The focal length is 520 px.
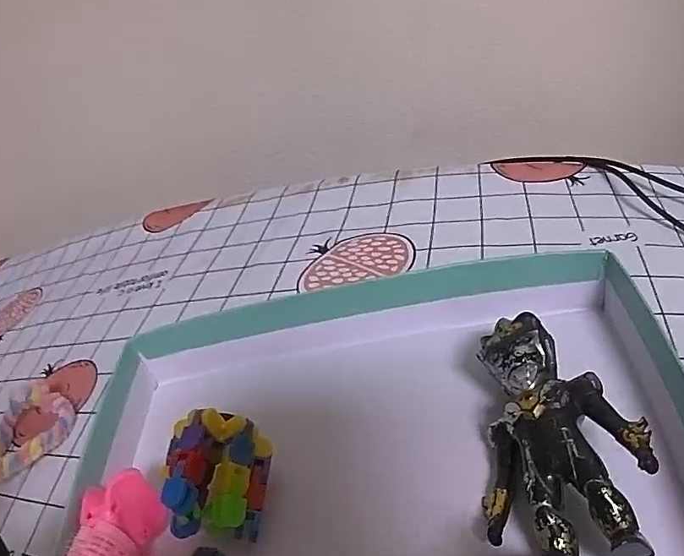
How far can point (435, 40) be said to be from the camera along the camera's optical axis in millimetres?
366

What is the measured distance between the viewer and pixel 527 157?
0.395 m

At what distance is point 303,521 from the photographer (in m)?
0.169

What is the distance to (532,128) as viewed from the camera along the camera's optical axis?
1.255 feet

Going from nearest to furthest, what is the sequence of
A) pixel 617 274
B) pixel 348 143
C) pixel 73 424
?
pixel 617 274, pixel 73 424, pixel 348 143

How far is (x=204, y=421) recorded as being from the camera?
6.72 inches

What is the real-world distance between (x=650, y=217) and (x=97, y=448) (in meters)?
0.320

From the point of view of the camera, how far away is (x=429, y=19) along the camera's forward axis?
0.358 metres

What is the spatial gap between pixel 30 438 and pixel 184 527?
0.160 meters

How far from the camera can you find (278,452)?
0.650ft

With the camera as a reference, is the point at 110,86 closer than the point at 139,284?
No

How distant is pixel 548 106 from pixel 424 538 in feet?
1.110

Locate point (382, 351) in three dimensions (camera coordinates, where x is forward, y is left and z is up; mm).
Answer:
(230, -18, -33)

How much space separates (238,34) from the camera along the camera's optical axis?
394 millimetres

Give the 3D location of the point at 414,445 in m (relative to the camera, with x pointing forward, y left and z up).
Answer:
(0.185, -0.027, -0.062)

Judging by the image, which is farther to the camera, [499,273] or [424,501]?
[499,273]

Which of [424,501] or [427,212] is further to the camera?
[427,212]

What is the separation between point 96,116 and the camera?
1.501 ft

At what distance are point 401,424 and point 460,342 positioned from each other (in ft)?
0.163

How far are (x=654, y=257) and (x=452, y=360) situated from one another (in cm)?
13.4

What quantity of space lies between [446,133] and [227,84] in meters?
0.186

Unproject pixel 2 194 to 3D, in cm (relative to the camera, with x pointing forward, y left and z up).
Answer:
(52.9, 40.2, 12.8)

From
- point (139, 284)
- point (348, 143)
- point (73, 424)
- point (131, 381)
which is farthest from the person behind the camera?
point (348, 143)
